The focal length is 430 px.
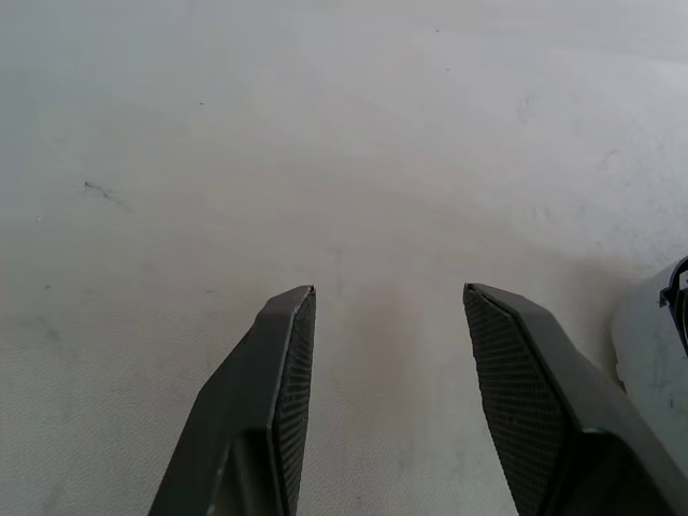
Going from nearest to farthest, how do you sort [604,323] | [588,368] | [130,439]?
[588,368]
[130,439]
[604,323]

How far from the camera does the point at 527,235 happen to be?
159 millimetres

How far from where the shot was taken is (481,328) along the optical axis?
0.091 m

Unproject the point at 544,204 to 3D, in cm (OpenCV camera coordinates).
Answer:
(8.0, -2.2, 16.9)

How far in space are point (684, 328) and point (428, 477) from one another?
0.244ft

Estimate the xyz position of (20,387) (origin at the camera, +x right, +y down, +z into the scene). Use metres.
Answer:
(-0.081, 0.032, 0.105)

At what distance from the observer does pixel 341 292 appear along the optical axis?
0.427ft

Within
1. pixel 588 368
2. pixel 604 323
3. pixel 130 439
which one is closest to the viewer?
pixel 588 368

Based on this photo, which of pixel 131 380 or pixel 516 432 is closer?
pixel 516 432

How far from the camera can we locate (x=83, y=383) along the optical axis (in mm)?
108

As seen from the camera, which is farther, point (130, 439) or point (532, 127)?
point (532, 127)

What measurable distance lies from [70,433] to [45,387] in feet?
0.047

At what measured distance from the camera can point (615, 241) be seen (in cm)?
16.5

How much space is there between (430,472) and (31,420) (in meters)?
0.098

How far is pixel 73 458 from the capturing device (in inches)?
3.88

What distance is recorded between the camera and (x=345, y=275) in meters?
0.134

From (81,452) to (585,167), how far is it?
0.208 m

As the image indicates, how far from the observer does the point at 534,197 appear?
17.0cm

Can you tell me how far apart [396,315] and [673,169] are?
0.162 meters

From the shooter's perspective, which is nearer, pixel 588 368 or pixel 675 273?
pixel 588 368

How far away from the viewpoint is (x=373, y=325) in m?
0.124

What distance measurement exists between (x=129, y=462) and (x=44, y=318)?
47 millimetres

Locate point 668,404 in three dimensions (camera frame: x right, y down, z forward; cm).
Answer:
(8.1, 3.6, 10.5)
